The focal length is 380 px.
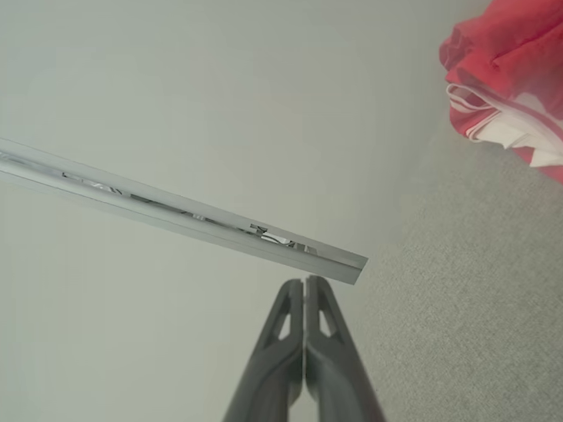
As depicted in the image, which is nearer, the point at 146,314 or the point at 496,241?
the point at 496,241

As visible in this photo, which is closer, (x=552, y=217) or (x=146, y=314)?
(x=552, y=217)

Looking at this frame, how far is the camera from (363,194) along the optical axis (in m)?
0.647

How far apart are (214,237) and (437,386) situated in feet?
1.630

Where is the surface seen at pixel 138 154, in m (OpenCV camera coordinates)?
(-0.226, -0.090, 0.606)

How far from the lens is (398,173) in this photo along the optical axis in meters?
0.635

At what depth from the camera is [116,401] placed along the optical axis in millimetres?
859

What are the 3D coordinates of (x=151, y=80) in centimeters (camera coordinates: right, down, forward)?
(-18.6, -18.8, 55.3)

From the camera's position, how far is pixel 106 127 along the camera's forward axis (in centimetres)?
58.8

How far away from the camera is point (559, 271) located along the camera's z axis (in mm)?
167

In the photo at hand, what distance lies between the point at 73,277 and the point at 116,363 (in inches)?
9.16

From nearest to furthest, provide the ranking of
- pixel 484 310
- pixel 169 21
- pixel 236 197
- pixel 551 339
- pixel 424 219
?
pixel 551 339 → pixel 484 310 → pixel 424 219 → pixel 169 21 → pixel 236 197

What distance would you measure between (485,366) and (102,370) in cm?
83.9

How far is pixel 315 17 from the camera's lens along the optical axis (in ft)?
1.698

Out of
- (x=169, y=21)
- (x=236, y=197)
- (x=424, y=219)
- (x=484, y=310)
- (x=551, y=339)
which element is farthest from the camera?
(x=236, y=197)

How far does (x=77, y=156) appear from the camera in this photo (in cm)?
60.7

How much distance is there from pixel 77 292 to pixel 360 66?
640 mm

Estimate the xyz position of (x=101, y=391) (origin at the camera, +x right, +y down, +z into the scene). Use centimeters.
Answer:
(-40.5, 40.6, 84.1)

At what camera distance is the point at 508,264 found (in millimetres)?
201

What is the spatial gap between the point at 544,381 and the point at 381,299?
19.7 cm

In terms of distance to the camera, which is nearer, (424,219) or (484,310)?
(484,310)

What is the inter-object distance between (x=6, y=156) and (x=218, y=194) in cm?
33.1

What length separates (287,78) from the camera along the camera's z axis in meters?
0.553
